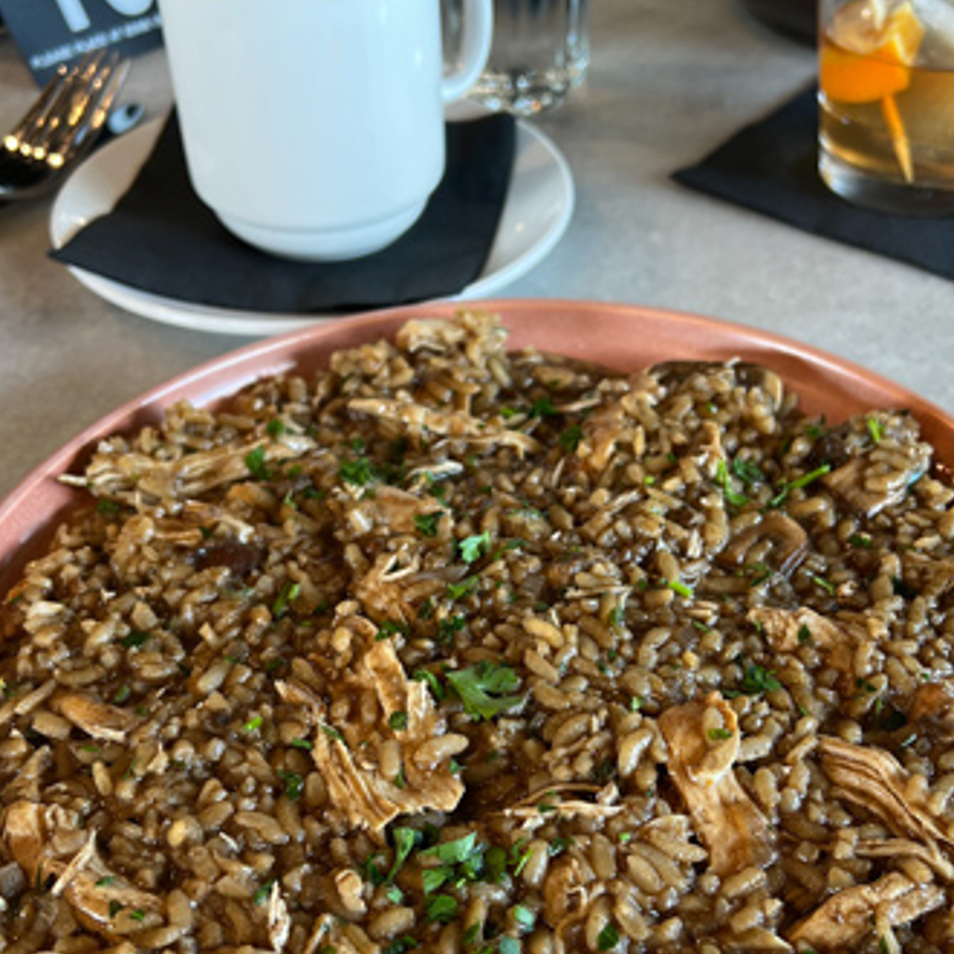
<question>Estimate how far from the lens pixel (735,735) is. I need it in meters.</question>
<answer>From the lens, pixel (735,735) is about 0.350 metres away.</answer>
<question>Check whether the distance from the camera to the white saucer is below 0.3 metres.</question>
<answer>No</answer>
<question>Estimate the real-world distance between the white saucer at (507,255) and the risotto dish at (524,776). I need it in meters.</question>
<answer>The Euclidean distance from the white saucer at (507,255) to the risotto dish at (524,776) measures 0.185 metres.</answer>
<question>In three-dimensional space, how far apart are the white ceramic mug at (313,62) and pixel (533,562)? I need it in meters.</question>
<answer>Taking depth into account, the white ceramic mug at (313,62) and pixel (533,562) are 0.149 metres apart.</answer>
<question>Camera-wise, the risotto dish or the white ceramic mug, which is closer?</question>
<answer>In this photo, of the risotto dish and the white ceramic mug, the one closer to the camera is the risotto dish.</answer>
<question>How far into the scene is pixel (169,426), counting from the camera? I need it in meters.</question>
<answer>The range from the camera to pixel (169,426) is 0.416 metres.</answer>
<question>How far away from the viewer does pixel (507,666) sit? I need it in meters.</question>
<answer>The z-distance from the camera to pixel (507,666) is 0.367 metres.</answer>
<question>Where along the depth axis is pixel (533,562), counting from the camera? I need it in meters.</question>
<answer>Pixel (533,562) has a depth from the camera of 0.385 metres.</answer>
